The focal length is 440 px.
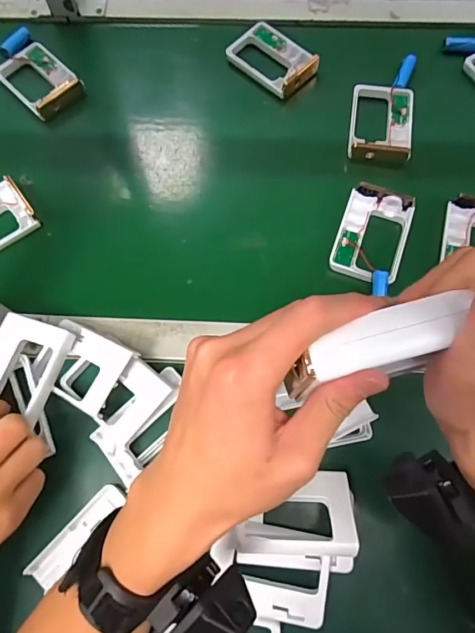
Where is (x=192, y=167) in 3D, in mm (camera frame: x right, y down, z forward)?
(-51, -170, 500)

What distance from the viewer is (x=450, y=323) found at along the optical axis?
0.652ft

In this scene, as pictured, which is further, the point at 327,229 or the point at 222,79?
the point at 222,79

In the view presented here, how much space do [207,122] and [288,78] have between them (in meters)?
0.107

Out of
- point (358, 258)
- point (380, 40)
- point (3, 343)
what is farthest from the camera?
point (380, 40)

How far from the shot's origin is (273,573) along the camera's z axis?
1.150 ft

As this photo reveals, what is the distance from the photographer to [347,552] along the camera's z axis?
1.092 ft

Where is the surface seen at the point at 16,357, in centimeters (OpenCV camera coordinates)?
(-19.6, 3.7, 39.1)

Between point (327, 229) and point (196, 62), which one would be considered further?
point (196, 62)

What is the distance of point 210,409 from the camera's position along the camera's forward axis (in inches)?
7.37

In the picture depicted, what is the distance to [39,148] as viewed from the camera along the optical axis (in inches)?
20.88

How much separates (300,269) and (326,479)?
20.7 centimetres

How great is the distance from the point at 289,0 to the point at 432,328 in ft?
1.865

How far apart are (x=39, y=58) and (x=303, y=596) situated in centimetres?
64.2

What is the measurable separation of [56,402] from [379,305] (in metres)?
0.316

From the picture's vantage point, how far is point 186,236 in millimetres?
472

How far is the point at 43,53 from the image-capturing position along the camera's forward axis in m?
0.542

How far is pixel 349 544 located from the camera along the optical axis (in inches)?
13.09

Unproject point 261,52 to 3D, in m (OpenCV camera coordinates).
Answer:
(0.030, -0.324, 0.541)

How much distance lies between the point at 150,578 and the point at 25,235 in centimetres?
38.1

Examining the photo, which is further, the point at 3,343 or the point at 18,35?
the point at 18,35

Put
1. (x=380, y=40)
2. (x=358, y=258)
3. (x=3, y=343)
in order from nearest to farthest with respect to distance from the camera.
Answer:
(x=3, y=343) < (x=358, y=258) < (x=380, y=40)

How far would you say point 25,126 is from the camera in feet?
1.755
